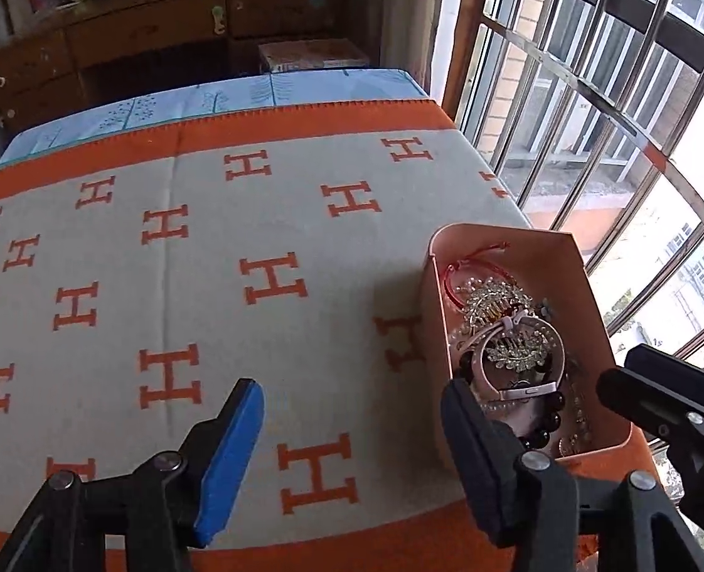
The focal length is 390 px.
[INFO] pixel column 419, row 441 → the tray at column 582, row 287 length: 173 mm.
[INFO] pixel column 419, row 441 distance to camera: 233 mm.
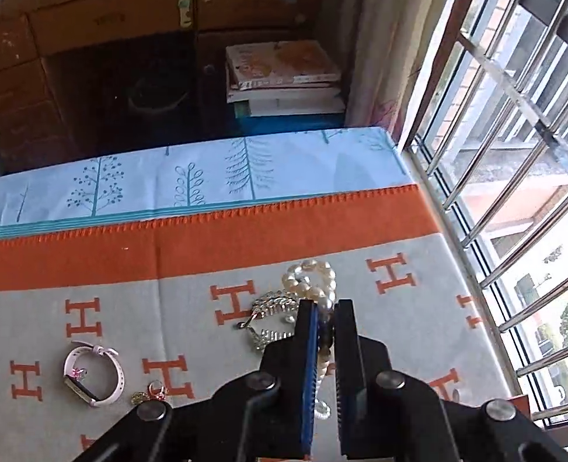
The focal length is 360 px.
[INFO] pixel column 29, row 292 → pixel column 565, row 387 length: 941 mm.
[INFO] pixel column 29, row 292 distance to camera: 361 mm.
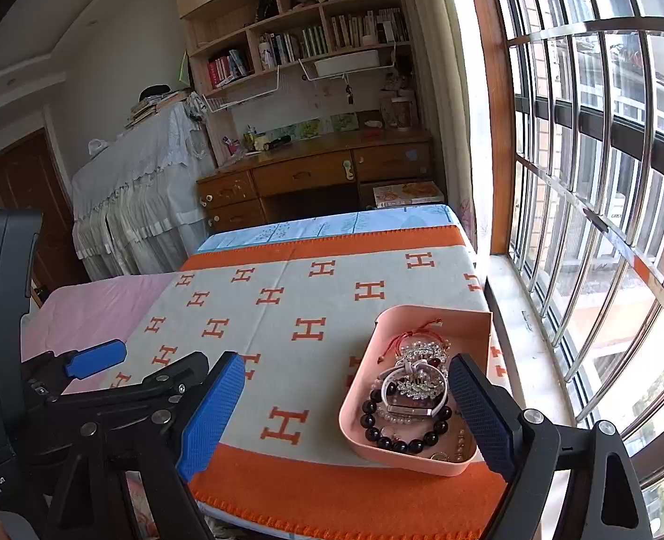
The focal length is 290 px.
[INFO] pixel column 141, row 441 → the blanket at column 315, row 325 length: 365 mm.
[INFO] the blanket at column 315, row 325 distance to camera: 418 mm.
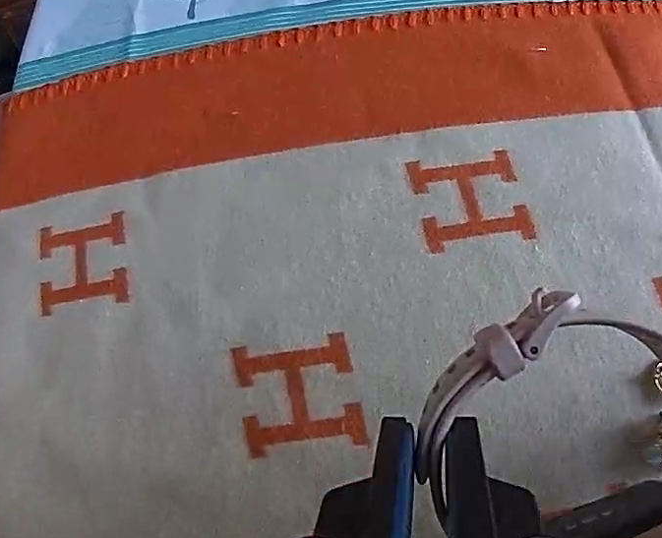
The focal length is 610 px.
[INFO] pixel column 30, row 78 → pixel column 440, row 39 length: 237 mm.
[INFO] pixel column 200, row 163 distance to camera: 275 mm.
